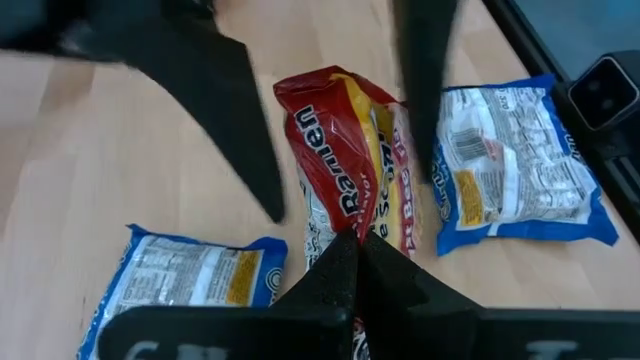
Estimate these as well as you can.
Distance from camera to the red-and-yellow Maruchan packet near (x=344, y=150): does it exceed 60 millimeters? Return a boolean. True
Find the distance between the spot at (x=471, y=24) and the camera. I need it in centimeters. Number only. 34.4
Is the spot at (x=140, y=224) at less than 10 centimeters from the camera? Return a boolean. False
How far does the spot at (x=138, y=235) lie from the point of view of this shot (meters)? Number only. 0.233
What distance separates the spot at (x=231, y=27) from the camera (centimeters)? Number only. 36.1
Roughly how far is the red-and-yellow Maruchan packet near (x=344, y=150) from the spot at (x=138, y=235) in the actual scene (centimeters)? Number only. 19.6
